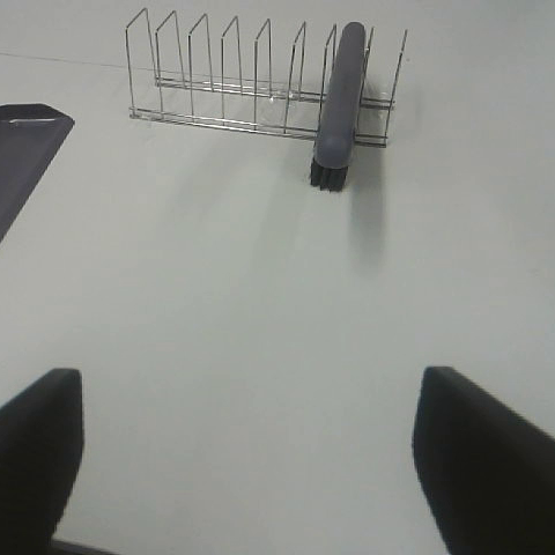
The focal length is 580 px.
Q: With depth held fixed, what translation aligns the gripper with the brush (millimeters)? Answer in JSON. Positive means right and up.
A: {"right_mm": 88, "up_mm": 22}
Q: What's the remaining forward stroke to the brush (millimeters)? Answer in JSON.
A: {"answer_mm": 414}
